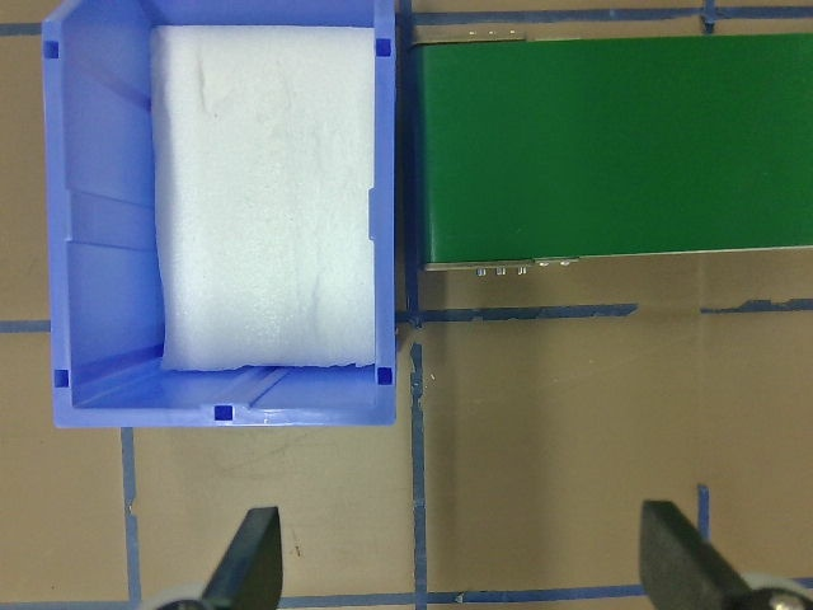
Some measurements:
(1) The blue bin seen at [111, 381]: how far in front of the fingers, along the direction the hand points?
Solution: 22.5 centimetres
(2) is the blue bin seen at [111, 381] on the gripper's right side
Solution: no
